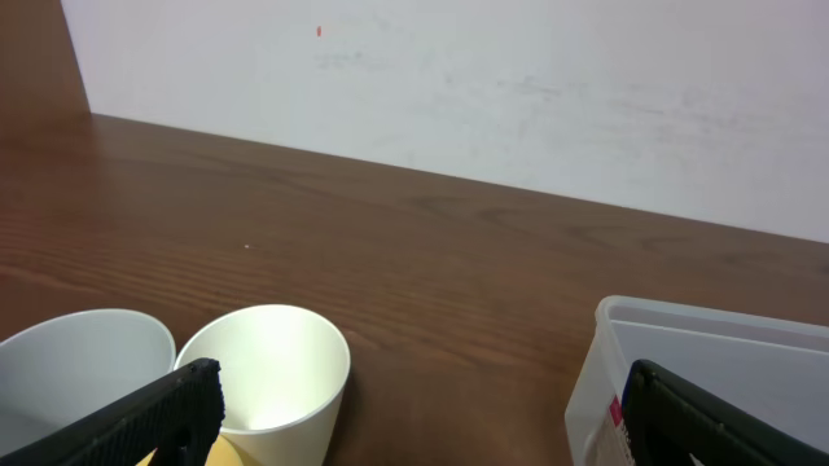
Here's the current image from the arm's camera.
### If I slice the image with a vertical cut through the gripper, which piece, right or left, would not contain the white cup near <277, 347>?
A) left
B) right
B) right

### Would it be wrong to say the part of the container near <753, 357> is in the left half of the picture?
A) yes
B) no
A) yes

